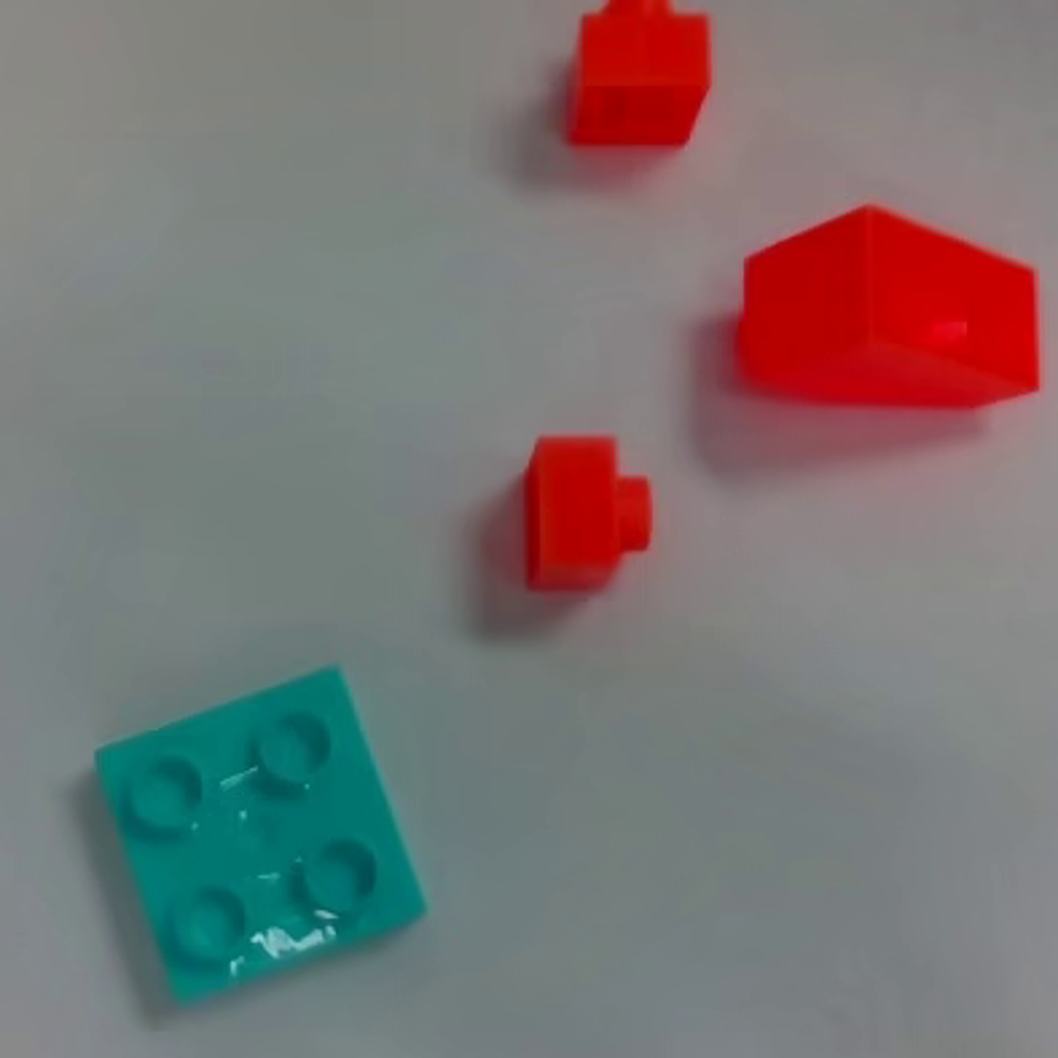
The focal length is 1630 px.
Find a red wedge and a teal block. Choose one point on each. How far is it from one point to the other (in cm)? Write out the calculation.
Red wedge: pixel (890, 307), depth ~ 18.5 cm
Teal block: pixel (261, 866), depth ~ 19.2 cm
Offset in the image plane ~ 9.5 cm
Depth offset = 19.2 - 18.5 = 0.7 cm
Total distance = sqrt(offset in the image plane**2 + depth offset**2) = sqrt(9.5**2 + 0.7**2) = 9.5 cm
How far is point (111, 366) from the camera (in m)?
0.209
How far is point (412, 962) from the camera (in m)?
0.197
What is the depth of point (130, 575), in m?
0.205
